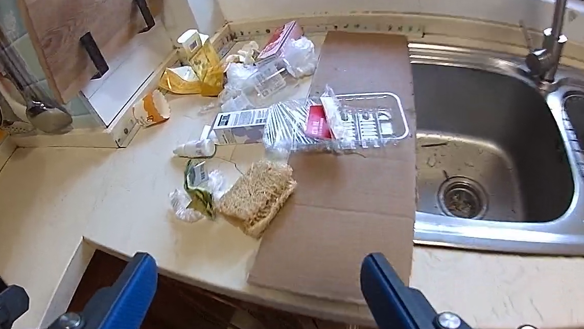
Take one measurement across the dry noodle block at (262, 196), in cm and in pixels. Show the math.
True size ≈ 6.2 cm
Opposite edges: (238, 178), (280, 209)
Apparent size = √((280 - 238)² + (209 - 178)²) = 52 px
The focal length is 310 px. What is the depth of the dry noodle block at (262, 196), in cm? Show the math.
Distance = focal length · true size / apparent size = 310 · 6.2 / 52 = 37.0 cm
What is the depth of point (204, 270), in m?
0.342
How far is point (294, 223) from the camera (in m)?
0.343
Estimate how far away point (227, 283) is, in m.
0.324
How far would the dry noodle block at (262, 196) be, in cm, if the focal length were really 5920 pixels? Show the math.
Distance = focal length · true size / apparent size = 5920 · 6.2 / 52 = 705.8 cm
